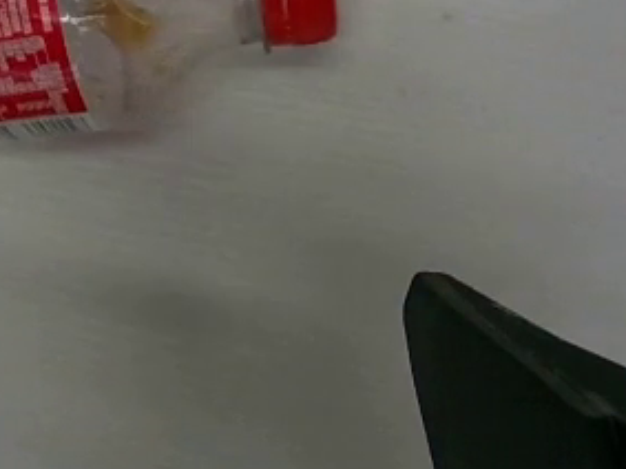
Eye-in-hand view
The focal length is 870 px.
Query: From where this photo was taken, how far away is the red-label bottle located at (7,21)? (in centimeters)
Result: 19.2 centimeters
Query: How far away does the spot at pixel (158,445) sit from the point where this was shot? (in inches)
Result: 11.4 inches
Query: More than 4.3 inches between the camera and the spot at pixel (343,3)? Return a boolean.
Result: true
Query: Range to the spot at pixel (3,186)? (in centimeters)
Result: 26.7 centimeters
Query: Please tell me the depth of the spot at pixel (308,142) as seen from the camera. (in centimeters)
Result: 26.0 centimeters
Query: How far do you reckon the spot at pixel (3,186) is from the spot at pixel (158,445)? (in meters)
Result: 0.101 meters
